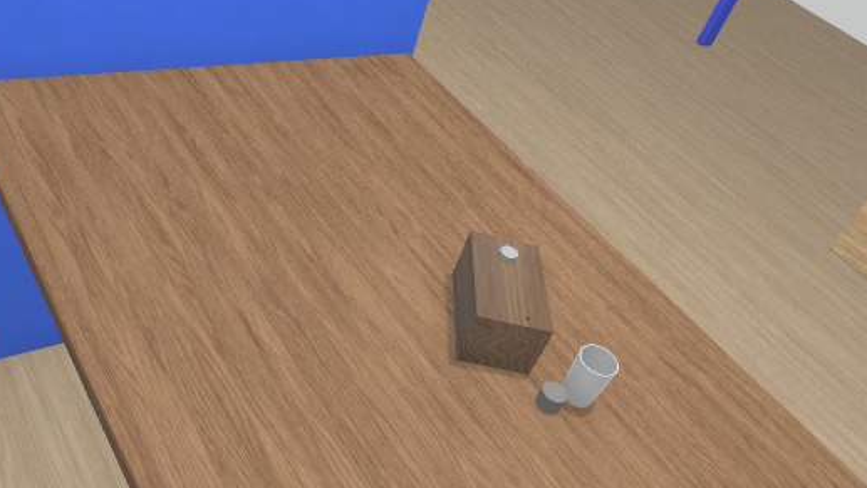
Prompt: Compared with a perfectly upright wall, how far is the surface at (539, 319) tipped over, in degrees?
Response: 89 degrees

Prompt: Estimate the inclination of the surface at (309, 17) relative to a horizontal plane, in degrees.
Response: 90 degrees

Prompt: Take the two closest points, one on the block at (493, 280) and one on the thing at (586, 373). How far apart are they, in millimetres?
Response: 39 mm

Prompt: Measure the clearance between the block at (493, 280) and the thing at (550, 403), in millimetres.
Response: 29 mm

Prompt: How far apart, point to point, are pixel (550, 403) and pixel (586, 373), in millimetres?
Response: 55 mm

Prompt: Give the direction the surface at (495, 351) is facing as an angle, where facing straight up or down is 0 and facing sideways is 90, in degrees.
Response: 90 degrees

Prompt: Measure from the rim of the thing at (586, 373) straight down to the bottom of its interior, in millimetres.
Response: 62 mm

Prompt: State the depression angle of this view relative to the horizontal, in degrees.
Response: 37 degrees

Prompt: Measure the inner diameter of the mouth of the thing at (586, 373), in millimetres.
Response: 47 mm

